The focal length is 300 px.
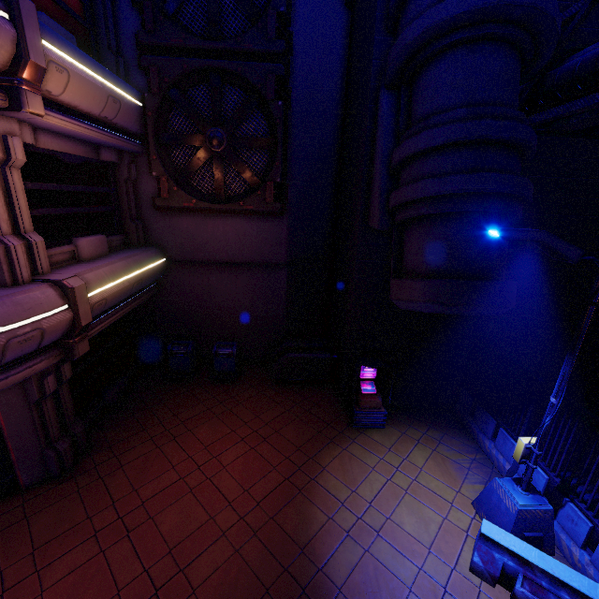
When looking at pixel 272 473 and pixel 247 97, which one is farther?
pixel 247 97

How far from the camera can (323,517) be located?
21.0 ft

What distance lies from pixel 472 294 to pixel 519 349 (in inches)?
216

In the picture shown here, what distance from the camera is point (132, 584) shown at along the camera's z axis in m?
5.16

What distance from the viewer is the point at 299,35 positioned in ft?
29.9

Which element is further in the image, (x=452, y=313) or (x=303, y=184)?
(x=303, y=184)

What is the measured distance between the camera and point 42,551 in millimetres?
5570

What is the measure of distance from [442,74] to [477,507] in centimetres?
929

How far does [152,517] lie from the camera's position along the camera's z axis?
6254 millimetres

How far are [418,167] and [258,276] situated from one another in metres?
6.61

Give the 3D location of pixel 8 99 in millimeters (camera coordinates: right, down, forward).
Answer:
(-4806, -3305, 4953)

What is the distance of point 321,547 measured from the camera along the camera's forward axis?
584 centimetres

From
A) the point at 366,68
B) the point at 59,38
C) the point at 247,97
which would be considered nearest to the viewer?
the point at 59,38

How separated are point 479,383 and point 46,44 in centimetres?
1264

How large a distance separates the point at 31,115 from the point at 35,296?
10.4 ft

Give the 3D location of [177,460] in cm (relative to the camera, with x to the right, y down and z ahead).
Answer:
(-311, 409, 763)

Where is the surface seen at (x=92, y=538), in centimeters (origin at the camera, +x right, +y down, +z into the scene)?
(-403, 464, 582)

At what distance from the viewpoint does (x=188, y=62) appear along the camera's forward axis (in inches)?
327

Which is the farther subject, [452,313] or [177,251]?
[177,251]

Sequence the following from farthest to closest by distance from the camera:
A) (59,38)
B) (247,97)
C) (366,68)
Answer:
1. (247,97)
2. (366,68)
3. (59,38)

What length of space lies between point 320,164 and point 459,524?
1137 centimetres

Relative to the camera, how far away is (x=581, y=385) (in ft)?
32.6

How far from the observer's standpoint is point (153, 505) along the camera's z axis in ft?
21.3
